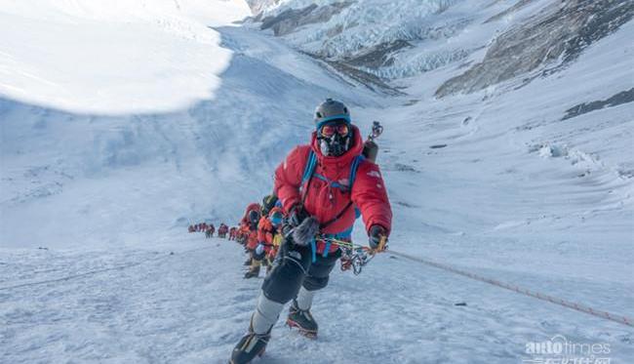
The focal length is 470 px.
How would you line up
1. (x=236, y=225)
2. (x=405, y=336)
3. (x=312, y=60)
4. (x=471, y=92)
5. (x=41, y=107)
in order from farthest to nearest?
(x=312, y=60) > (x=471, y=92) > (x=41, y=107) > (x=236, y=225) > (x=405, y=336)

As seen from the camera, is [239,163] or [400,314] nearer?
[400,314]

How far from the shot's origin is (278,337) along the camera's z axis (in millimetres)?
4070

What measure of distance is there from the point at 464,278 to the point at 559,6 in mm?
59952

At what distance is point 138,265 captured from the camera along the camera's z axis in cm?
670

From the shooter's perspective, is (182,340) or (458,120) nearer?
(182,340)

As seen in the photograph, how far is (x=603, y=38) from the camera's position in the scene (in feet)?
125

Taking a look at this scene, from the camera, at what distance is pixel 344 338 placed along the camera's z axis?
160 inches

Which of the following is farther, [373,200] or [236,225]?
[236,225]

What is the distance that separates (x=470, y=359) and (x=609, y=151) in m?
21.3

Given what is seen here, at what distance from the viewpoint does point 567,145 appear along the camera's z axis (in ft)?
78.6

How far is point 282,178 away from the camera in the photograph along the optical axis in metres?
3.96

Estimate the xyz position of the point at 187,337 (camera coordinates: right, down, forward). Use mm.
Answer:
(-1080, 1296, 3902)

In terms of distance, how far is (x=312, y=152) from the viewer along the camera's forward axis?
12.7 feet

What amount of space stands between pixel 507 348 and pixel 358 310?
1.48 m

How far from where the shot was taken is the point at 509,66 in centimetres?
4662

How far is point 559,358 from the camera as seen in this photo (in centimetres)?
378

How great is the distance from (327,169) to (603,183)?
19021mm

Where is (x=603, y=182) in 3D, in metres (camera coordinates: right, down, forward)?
(11.68, 0.00, 19.05)

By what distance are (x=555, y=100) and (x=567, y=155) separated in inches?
378

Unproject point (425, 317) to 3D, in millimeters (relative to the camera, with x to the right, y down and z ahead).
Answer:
(1096, 1367, 4707)

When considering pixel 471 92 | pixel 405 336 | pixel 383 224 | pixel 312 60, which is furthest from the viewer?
pixel 312 60

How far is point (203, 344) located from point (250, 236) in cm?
341
